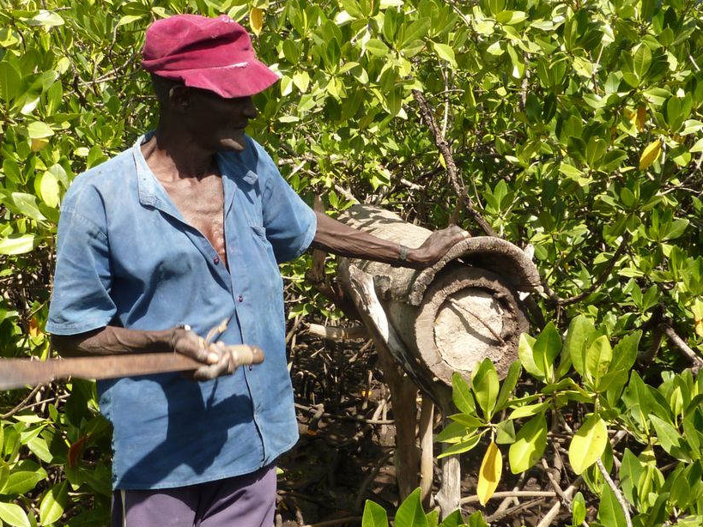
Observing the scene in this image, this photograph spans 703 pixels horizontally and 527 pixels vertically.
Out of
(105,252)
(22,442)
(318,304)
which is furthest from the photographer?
(318,304)

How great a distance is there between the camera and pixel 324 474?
473cm

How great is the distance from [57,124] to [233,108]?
75 cm

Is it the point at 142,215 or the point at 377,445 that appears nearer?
the point at 142,215

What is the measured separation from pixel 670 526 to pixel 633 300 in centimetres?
153

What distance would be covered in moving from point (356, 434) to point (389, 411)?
0.37 m

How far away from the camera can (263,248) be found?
2.15 meters

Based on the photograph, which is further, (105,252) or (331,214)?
(331,214)

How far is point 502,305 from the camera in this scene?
2.49m

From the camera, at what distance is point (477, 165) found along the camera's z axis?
3877 mm

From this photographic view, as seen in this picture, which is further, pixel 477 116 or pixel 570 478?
pixel 570 478

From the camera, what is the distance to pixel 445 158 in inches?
128

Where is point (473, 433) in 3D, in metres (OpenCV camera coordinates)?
(0.27, 0.38, 1.85)

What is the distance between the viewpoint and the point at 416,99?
351cm

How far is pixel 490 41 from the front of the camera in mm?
2916

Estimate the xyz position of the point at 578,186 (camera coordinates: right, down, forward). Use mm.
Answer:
(828, -280, 3055)

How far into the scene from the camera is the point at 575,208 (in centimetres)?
327

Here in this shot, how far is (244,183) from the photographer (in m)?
2.16

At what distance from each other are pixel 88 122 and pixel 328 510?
97.7 inches

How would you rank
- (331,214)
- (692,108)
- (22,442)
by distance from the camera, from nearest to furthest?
(22,442)
(692,108)
(331,214)

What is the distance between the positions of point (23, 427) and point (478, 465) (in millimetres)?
3040

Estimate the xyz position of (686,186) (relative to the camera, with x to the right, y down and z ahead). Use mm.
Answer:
(1369, -314, 3422)

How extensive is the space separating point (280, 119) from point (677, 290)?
5.07 ft
